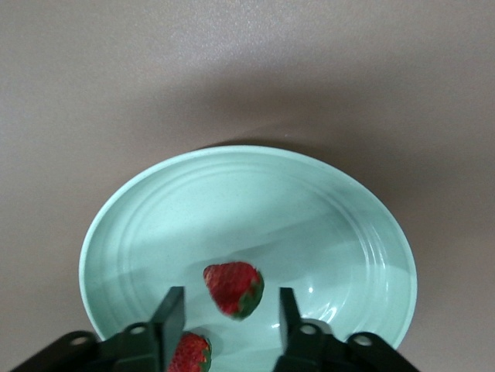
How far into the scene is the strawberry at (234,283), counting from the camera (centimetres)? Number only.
16.4
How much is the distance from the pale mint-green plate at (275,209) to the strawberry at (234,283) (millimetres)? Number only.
47
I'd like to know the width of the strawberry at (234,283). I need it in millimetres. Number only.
30
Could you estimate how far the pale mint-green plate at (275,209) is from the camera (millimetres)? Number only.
176
